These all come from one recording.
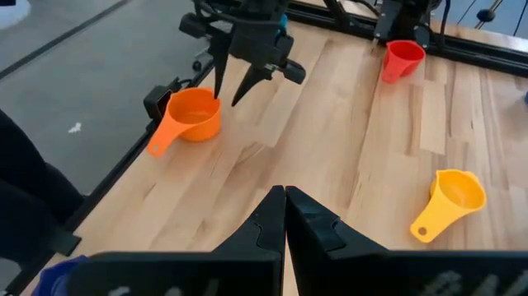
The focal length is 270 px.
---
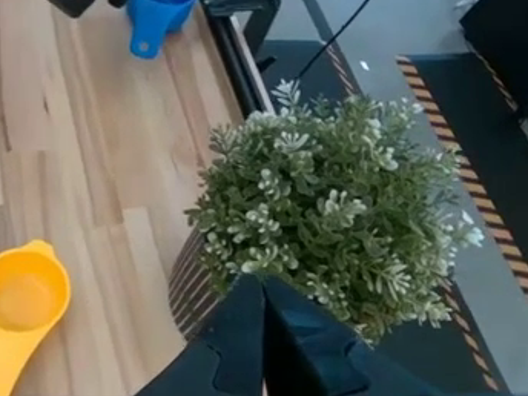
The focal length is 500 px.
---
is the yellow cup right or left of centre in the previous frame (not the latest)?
Right.
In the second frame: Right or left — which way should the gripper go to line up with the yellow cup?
Left.
